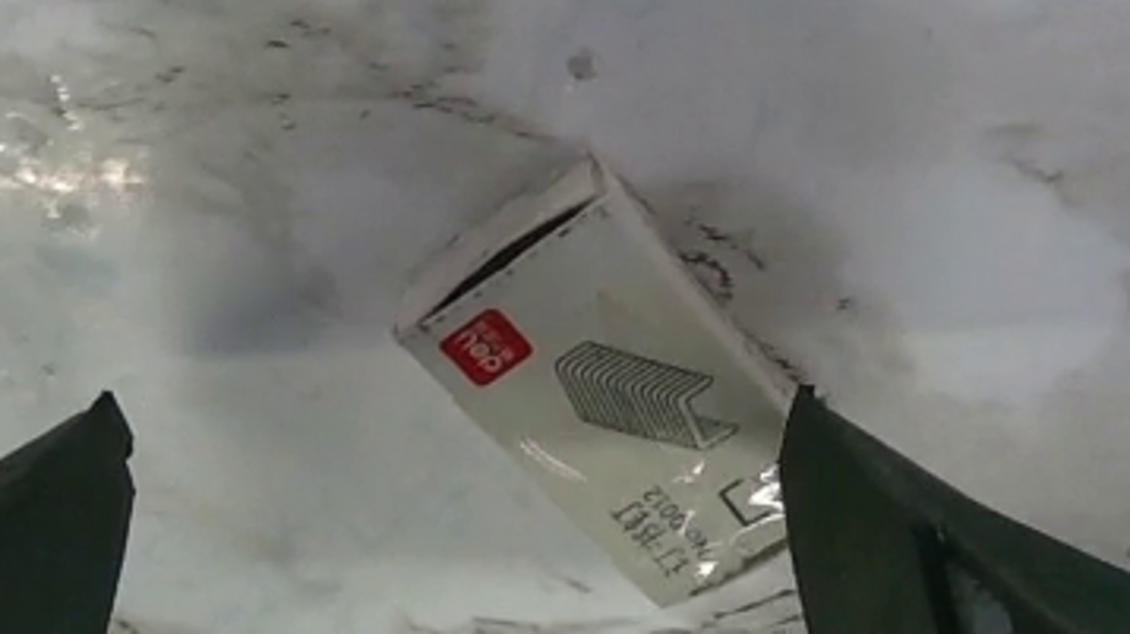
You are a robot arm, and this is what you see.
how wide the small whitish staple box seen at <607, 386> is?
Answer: 1.2 inches
